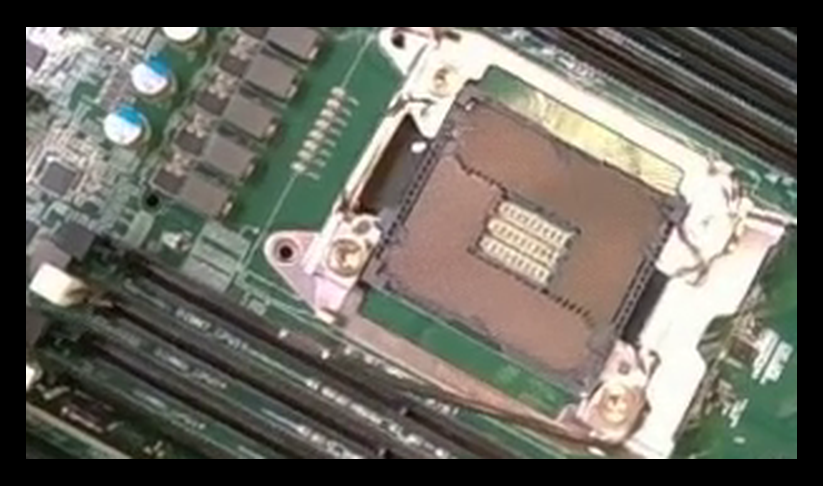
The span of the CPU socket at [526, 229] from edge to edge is 87 millimetres.
